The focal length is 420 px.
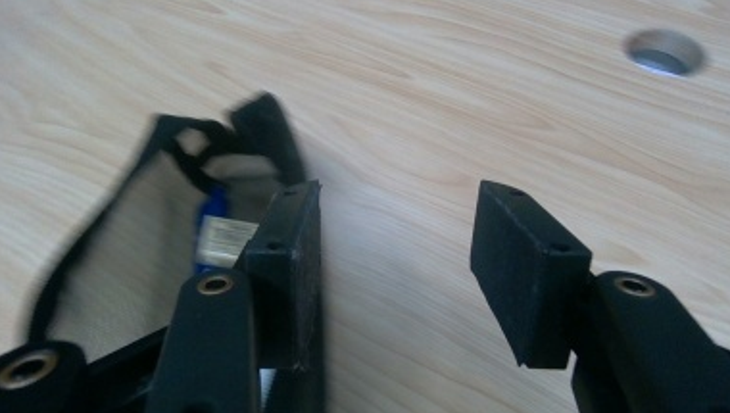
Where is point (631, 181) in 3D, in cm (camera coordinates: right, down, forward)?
(14.7, -1.4, 23.2)

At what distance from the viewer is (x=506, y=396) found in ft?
0.59

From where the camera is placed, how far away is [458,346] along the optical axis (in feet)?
0.63

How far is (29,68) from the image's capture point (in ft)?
1.07

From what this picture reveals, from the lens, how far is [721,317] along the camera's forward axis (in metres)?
0.19

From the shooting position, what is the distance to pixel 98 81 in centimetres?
30.8

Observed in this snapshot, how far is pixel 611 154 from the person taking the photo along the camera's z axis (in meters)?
0.24

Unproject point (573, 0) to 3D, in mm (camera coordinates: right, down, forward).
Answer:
(159, -157, 316)

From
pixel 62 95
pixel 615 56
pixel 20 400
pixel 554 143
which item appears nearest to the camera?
pixel 20 400

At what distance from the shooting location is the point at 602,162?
0.787 feet

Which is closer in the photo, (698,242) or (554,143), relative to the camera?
(698,242)

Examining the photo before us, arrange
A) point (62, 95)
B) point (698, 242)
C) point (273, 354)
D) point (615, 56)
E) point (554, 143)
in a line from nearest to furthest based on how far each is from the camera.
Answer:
1. point (273, 354)
2. point (698, 242)
3. point (554, 143)
4. point (615, 56)
5. point (62, 95)

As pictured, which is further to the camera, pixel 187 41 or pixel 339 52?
pixel 187 41

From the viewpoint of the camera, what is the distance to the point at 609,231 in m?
0.22

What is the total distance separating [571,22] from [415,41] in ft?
0.38

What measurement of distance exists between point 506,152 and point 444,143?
3.6cm

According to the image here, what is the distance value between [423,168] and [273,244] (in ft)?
0.59

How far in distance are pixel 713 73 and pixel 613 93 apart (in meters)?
0.07

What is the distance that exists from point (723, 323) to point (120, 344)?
28.2cm

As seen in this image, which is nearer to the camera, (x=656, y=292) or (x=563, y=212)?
(x=656, y=292)

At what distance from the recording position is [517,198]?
0.09 meters

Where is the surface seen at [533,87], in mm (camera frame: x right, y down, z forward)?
(110, -78, 273)

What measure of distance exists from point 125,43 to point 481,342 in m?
0.34
